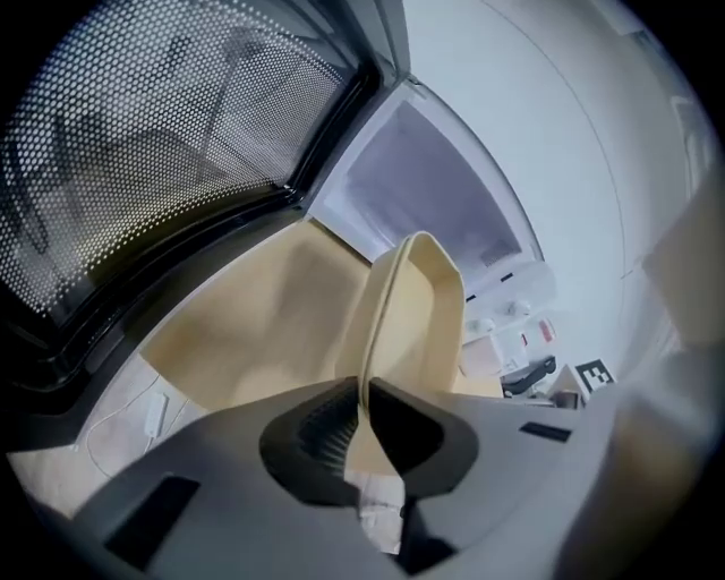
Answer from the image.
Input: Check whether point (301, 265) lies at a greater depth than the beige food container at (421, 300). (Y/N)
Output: Y.
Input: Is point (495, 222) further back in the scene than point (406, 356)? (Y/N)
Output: Y.
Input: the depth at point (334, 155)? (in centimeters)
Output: 17.5 cm.
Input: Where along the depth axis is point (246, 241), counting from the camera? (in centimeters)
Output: 15.0 cm.
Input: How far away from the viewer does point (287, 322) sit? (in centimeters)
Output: 17.2 cm.
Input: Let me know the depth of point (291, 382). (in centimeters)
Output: 14.3 cm.
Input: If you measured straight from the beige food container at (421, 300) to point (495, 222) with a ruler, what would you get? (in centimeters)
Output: 18.0 cm.
